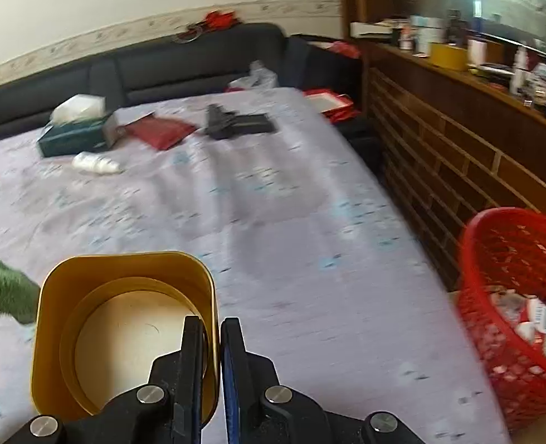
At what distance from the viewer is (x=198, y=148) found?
49.7 centimetres

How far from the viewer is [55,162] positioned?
51.7cm

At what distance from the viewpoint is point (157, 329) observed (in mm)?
118

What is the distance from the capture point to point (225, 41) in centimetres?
145.7

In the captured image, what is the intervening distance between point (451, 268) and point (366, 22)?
3.273 feet

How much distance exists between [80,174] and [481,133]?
77.7 centimetres

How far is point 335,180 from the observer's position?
415 mm

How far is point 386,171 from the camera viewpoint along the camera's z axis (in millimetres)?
1160

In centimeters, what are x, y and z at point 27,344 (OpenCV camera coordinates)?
(-20.4, 10.5, 22.0)

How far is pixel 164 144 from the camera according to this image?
0.528m

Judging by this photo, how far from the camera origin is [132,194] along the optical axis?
412mm

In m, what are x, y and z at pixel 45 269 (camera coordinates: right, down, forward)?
(-0.237, 0.049, 0.299)

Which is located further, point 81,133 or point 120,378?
point 81,133

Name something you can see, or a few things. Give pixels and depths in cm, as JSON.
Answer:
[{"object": "floral tablecloth", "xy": [268, 232], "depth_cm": 34.1}]

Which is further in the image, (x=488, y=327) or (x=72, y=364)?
(x=488, y=327)

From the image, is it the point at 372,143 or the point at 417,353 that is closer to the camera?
the point at 417,353

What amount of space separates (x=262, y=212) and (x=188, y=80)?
1.335 m

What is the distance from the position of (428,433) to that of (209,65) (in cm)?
159.9
